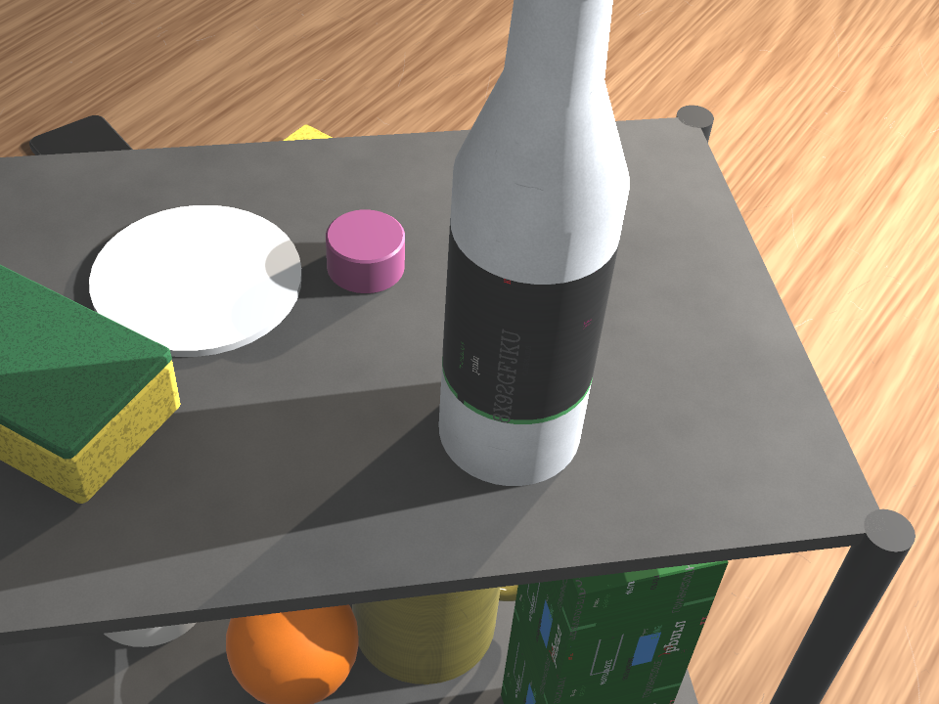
Query: Between the point at (780, 15) and the coaster at (198, 279), how far is it?
Result: 36.8 inches
Query: depth from camera for the point at (104, 49)
Result: 47.1 inches
Query: What's the distance from my viewpoint to the cylinder at (365, 251)?
Result: 21.7 inches
Query: Let me check the distance from the cylinder at (365, 251) to the point at (104, 49).
Result: 29.9 inches
Query: What distance separates the coaster at (198, 279) from the camera?
Result: 21.9 inches
Query: What's the depth of the point at (429, 350) in this frame?
Result: 21.3 inches
